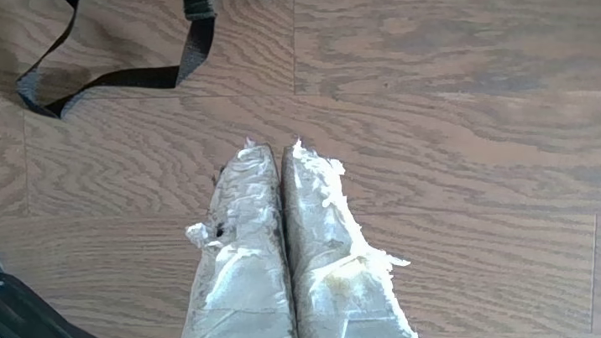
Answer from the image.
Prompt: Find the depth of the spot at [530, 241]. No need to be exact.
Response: About 604 mm

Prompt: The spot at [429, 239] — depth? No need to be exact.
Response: About 597 mm

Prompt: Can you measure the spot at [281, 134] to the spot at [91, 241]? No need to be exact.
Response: About 241 mm

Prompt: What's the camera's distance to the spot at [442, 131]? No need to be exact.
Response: About 595 mm

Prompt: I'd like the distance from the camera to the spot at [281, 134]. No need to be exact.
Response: About 586 mm

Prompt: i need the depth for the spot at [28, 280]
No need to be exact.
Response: About 575 mm

